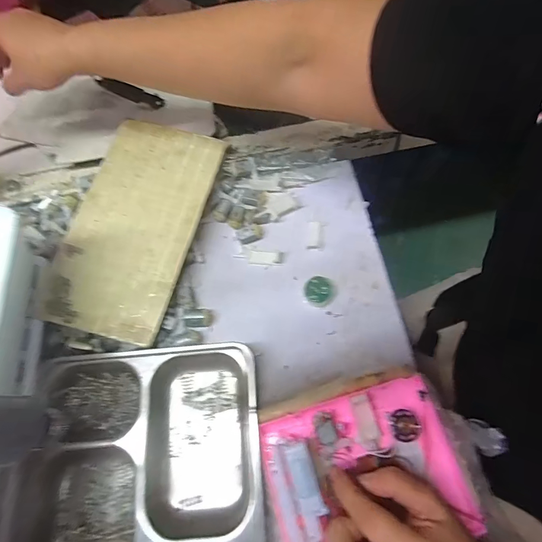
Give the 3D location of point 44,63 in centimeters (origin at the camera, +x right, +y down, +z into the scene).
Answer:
(-22.0, -20.2, 34.3)

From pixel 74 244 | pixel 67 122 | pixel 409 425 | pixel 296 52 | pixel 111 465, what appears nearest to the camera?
pixel 296 52

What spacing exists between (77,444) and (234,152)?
37.9 centimetres

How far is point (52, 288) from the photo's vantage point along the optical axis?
0.37 meters

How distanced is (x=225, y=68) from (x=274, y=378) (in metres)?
0.31

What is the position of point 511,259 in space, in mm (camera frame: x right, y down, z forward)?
(280, -13, 409)

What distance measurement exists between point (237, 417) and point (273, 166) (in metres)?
0.31

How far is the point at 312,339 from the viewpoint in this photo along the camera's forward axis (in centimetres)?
39.9

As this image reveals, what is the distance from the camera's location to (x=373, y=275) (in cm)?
42.3

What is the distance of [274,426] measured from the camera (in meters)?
0.34

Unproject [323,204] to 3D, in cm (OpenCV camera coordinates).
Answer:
(6.9, -8.7, 45.9)

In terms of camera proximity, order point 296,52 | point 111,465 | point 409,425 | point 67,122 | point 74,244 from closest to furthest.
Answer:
point 296,52
point 409,425
point 111,465
point 74,244
point 67,122

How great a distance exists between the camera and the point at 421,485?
275 mm

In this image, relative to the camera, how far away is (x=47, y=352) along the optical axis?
0.37 meters

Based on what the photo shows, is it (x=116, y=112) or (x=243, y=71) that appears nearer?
(x=243, y=71)

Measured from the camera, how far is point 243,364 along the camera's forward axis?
0.36 metres

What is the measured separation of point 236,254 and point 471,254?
0.94m

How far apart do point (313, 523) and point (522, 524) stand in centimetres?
25.4

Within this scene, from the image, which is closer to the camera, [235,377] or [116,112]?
[235,377]

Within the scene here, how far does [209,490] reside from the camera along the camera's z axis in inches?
13.54

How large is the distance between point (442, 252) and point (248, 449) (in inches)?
39.11

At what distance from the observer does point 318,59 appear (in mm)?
281
